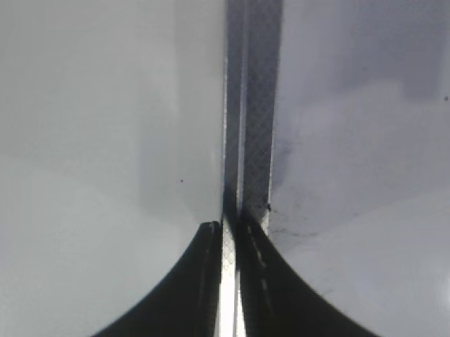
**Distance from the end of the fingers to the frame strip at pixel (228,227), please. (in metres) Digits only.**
0.013

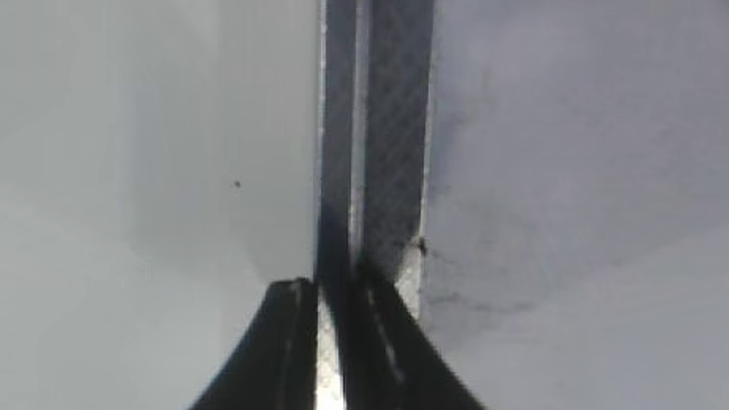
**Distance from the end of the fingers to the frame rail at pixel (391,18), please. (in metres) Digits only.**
0.055

